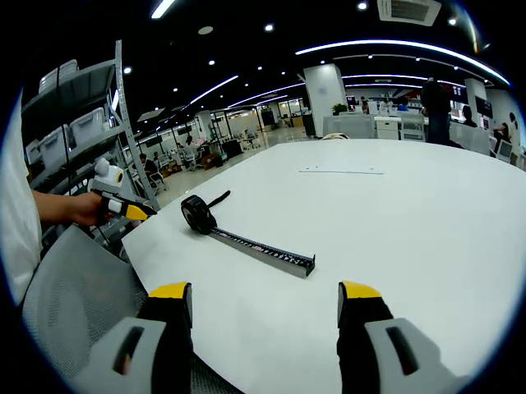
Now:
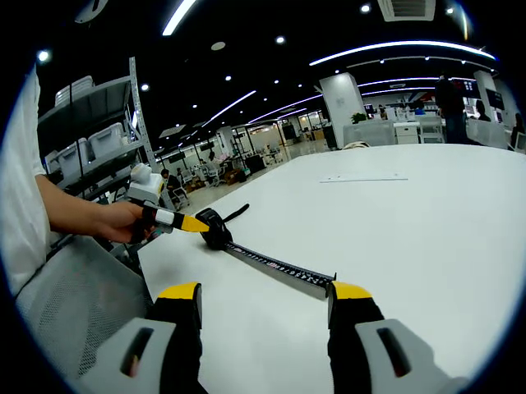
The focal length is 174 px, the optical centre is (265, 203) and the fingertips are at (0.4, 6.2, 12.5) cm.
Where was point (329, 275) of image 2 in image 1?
[308, 256]
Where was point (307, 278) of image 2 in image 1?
[289, 259]
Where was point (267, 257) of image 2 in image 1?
[251, 241]
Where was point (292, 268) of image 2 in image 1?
[276, 250]
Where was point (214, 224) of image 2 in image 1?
[200, 210]
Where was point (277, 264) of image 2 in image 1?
[261, 247]
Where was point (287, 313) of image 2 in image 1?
[273, 291]
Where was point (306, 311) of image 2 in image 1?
[289, 290]
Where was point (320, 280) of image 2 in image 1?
[300, 261]
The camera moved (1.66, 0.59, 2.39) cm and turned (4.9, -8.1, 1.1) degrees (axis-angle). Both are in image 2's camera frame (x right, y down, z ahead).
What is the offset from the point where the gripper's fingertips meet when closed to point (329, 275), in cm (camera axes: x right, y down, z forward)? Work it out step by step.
Same point in image 1: (308, 256)
Lens distortion: too large to triangulate
Depth by eye ≈ 20.7 cm
Right of the camera ≈ 8.4 cm
Down from the camera ≈ 9.6 cm
From the fingertips = (right, down, depth) - fingertips = (8.4, 9.6, 20.7) - (0.4, 6.2, 12.5) = (8.0, 3.4, 8.2) cm
If I closed now, would that point be between the fingertips? no
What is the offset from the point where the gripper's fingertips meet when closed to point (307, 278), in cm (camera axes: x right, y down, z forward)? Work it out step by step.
Same point in image 1: (289, 259)
Lens distortion: too large to triangulate
Depth by eye ≈ 20.1 cm
Right of the camera ≈ 5.3 cm
Down from the camera ≈ 9.6 cm
From the fingertips = (right, down, depth) - fingertips = (5.3, 9.6, 20.1) - (0.4, 6.2, 12.5) = (4.9, 3.4, 7.6) cm
If I closed now, would that point be between the fingertips? no
